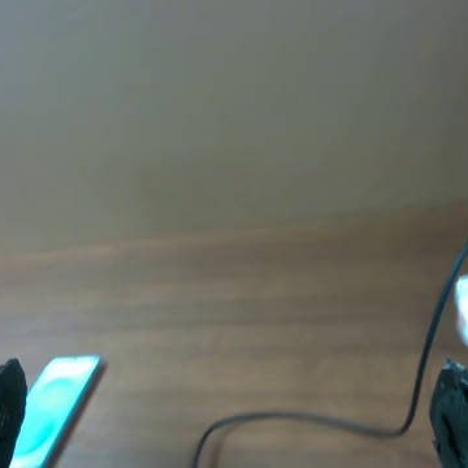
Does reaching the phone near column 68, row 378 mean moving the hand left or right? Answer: left
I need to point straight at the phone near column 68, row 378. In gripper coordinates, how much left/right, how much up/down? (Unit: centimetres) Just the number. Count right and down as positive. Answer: -17.6, 26.0
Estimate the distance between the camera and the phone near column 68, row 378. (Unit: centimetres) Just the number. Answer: 45.3
